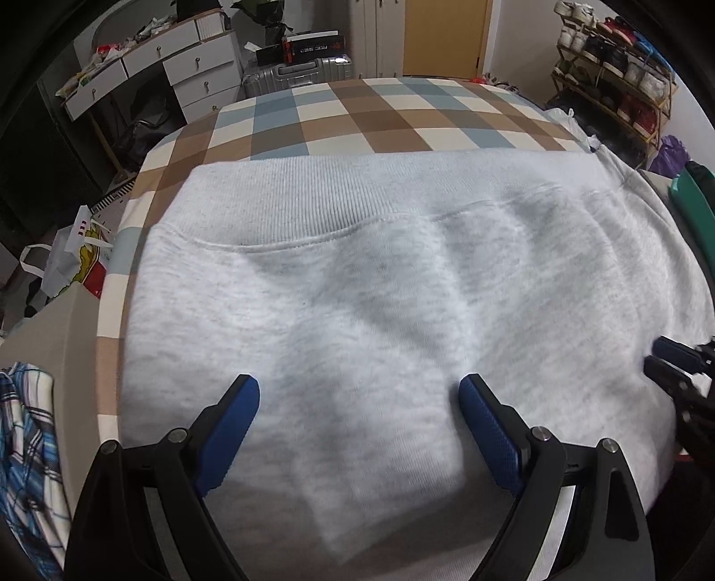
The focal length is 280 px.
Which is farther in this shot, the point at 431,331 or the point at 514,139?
the point at 514,139

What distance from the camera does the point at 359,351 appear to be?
11.3 centimetres

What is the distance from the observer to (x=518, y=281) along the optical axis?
13.0 cm

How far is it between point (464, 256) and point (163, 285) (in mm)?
155

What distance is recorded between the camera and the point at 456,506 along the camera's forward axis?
79 mm

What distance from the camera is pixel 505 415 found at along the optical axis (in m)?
0.08

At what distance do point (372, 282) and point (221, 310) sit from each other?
0.251 ft

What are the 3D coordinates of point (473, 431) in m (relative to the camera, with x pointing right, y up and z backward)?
(0.044, -0.049, -0.092)

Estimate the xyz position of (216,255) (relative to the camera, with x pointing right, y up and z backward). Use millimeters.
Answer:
(-79, 27, -134)

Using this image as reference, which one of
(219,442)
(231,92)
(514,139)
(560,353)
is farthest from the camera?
(231,92)

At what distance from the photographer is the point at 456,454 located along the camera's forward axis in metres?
0.09

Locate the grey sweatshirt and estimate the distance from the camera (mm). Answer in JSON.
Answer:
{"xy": [380, 313], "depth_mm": 121}

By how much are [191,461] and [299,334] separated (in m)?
0.08

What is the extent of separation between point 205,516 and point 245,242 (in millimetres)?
131

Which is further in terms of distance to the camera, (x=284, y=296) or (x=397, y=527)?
(x=284, y=296)

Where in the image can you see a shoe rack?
[621, 67]

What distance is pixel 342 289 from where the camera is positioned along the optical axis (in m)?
0.13

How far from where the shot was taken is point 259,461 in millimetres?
91

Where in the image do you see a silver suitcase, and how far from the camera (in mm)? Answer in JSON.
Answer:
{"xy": [304, 74], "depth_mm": 779}

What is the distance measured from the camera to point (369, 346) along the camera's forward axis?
0.12m
